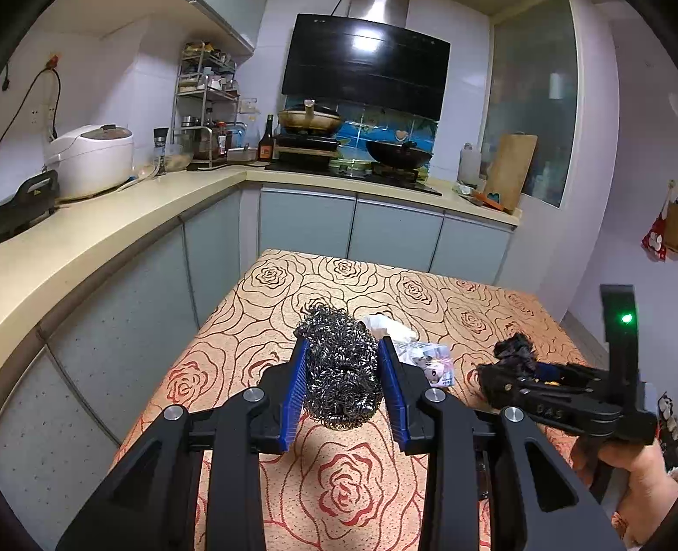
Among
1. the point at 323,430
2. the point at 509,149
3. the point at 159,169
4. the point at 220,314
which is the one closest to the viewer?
the point at 323,430

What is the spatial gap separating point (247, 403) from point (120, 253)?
417 mm

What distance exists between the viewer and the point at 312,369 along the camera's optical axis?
0.113 metres

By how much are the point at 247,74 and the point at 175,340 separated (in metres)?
1.423

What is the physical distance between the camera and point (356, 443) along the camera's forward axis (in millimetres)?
209

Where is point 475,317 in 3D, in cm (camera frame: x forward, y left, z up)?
(42.7, -24.2, -7.4)

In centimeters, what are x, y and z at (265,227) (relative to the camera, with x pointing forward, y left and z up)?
(100.9, 28.6, 19.0)

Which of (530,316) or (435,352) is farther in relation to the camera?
(530,316)

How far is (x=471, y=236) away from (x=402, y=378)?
1.124 metres

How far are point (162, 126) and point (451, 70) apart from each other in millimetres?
1543

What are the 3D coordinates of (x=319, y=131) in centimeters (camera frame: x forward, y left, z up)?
(104.0, 8.7, 62.5)

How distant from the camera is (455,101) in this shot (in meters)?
1.223

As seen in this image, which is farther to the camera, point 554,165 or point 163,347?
point 554,165

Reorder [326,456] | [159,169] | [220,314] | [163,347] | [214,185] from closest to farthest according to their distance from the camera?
[326,456]
[220,314]
[163,347]
[214,185]
[159,169]

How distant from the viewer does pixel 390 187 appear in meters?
0.969

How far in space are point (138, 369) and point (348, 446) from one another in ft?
1.407

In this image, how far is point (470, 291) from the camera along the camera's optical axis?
0.513 m

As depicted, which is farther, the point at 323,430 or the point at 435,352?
the point at 435,352

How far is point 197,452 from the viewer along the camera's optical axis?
0.060 meters

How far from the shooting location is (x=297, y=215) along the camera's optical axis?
99.1 centimetres

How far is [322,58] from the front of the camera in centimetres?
102.8

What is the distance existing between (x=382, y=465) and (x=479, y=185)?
1549 millimetres

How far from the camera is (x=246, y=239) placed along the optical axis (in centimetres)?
103.0
